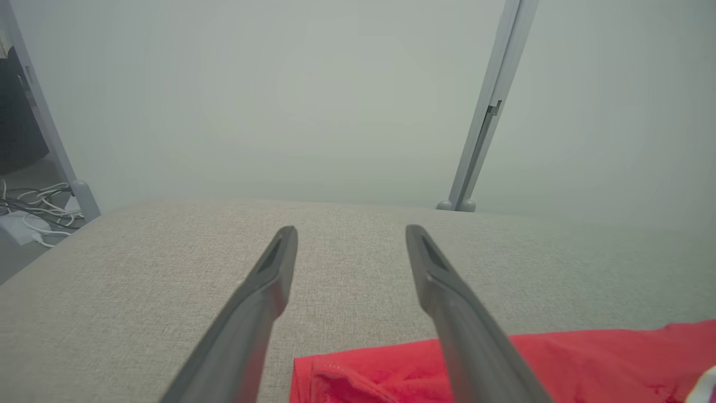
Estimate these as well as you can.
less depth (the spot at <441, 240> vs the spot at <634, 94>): spot at <441, 240>
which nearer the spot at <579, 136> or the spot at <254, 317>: spot at <254, 317>
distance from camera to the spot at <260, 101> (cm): 60
